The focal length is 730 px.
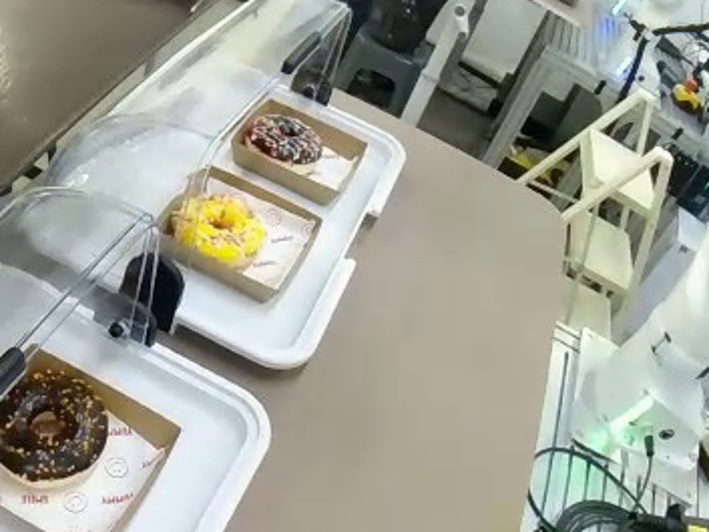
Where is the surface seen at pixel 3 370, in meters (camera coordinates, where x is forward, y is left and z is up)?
(0.328, 0.173, -0.049)

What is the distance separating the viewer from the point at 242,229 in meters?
0.723

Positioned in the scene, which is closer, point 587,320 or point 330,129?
point 330,129

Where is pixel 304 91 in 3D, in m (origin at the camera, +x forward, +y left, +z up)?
(0.952, 0.063, 0.233)

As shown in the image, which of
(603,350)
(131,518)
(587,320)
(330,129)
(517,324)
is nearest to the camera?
(131,518)

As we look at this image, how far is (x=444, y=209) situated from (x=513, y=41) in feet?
7.557

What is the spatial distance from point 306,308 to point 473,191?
1.292 feet

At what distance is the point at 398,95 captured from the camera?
2.477 meters

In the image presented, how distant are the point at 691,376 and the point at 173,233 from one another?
2.240ft

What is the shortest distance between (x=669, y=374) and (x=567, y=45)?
4.794 ft

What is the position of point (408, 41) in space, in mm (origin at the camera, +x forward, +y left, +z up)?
(2387, -194, 760)

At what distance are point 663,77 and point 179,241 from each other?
82.15 inches

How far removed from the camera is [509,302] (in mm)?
861

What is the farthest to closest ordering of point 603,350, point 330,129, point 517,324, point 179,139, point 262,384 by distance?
point 603,350 > point 330,129 > point 517,324 > point 262,384 > point 179,139

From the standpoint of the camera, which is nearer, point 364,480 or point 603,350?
point 364,480

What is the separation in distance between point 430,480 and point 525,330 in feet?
0.878

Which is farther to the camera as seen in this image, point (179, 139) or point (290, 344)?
point (290, 344)

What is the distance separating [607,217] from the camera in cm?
224.3

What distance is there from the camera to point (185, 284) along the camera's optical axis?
0.665 metres

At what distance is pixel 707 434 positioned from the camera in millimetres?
1004

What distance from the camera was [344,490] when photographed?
591 millimetres

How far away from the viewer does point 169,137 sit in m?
0.574

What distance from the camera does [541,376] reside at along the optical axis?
0.792 m
